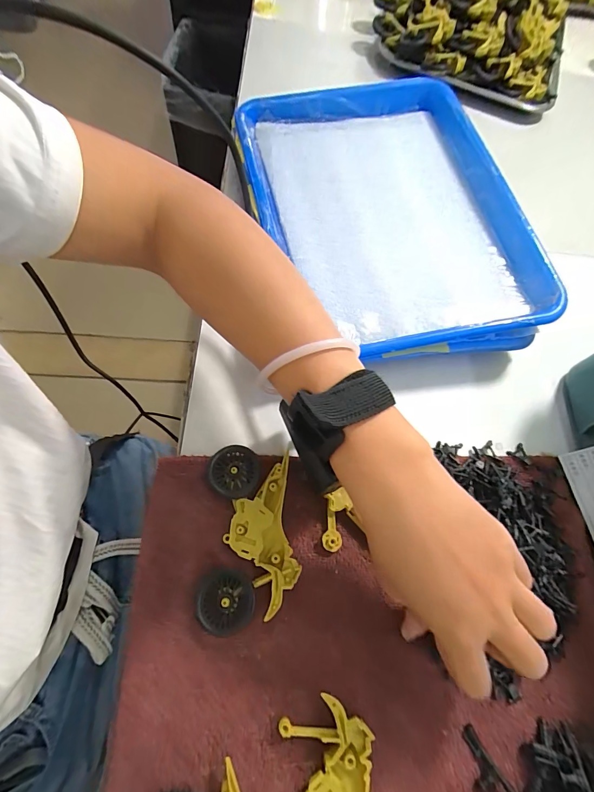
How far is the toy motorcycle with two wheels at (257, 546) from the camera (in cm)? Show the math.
Opposite edges: (288, 452), (264, 622)
Physical size ~ 12.1 cm
Size in the image = sqrt((288 - 264)**2 + (622 - 452)**2) = 172 px
Focal length ~ 350 px
Distance from the camera = focal length * physical size / size in the image = 350 * 12.1 / 172 = 24.6 cm
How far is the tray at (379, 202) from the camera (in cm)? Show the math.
Opposite edges: (315, 90), (468, 353)
Physical size ~ 31.3 cm
Size in the image = sqrt((468 - 315)**2 + (353 - 90)**2) = 304 px
Distance from the camera = focal length * physical size / size in the image = 350 * 31.3 / 304 = 36.0 cm
